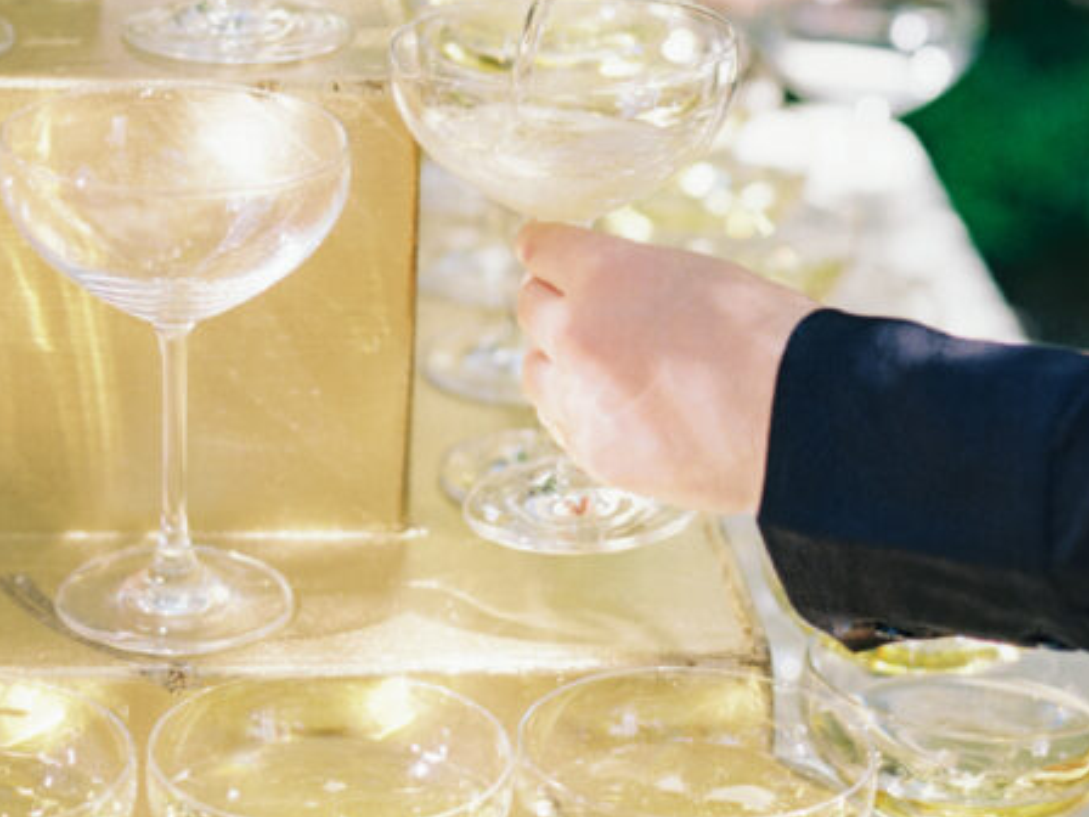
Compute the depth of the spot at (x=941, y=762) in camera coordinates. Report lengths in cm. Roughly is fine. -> Roughly 134 centimetres
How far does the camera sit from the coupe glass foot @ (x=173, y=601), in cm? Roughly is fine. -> Roughly 140 centimetres
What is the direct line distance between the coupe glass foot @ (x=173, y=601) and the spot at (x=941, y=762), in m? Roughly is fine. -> Roughly 0.24 metres
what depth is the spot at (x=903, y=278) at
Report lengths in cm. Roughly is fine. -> Roughly 185 centimetres
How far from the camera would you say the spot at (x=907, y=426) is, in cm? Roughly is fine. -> Roughly 122 centimetres
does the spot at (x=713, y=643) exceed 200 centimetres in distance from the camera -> No
